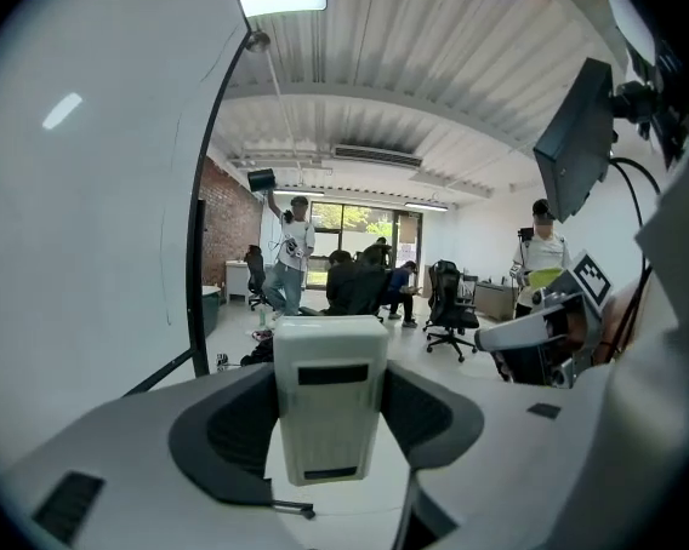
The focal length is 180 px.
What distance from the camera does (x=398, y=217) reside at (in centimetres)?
531.8

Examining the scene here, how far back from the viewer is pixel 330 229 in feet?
18.03

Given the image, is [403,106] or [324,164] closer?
[403,106]

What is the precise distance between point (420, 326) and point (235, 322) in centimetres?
313.0

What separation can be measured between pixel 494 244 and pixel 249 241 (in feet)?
20.87

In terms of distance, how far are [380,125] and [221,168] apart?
9.518ft

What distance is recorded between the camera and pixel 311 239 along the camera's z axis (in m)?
2.23

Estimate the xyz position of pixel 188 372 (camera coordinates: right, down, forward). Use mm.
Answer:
(-1390, 907, 1233)

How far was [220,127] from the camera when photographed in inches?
80.66

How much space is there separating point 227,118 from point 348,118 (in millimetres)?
1816

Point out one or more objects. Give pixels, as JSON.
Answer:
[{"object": "eraser", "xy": [330, 399]}]

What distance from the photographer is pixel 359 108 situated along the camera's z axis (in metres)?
1.89

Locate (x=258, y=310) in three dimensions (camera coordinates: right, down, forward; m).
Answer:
(-1.627, 0.698, 3.271)

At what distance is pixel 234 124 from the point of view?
2.04 m

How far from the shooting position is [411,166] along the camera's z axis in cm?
272.2

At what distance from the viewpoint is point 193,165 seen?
0.951 ft

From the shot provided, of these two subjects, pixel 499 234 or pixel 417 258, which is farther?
pixel 417 258

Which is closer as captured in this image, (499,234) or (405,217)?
(499,234)
